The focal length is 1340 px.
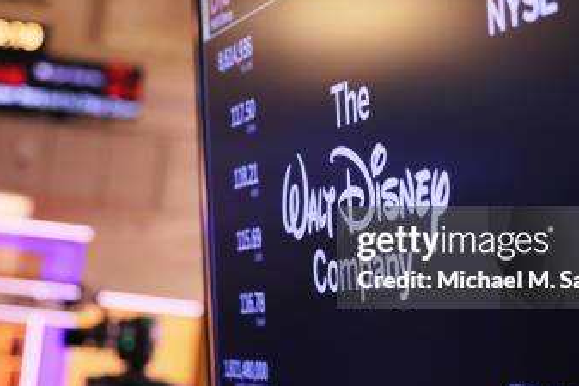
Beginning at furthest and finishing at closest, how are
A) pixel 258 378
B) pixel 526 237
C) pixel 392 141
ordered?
pixel 258 378, pixel 392 141, pixel 526 237

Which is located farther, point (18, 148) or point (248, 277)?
point (18, 148)

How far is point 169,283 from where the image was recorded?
29.0 ft

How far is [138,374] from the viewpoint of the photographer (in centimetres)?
667

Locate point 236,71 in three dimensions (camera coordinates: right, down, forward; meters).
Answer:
(-0.08, -0.19, 2.04)

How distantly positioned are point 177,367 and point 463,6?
821 cm

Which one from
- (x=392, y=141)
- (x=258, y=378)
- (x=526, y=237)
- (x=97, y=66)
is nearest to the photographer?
(x=526, y=237)

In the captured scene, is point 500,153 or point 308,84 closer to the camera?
point 500,153

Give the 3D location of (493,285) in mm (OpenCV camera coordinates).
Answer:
(206, 93, 1358)

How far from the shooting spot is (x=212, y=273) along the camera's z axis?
2.17 metres

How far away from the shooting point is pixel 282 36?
1872 millimetres

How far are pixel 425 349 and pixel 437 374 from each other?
35 millimetres

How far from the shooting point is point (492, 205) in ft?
4.45

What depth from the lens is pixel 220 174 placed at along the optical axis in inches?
83.3

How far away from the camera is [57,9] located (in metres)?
8.69

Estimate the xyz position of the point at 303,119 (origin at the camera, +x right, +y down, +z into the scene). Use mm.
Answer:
(19, -100, 1809)

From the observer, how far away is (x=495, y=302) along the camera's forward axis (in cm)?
136

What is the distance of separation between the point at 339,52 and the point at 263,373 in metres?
0.51

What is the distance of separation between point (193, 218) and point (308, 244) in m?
6.94

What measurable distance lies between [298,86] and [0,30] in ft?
21.9

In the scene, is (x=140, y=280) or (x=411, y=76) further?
(x=140, y=280)

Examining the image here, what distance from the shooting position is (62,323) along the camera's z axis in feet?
27.8

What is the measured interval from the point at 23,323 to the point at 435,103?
7.52m
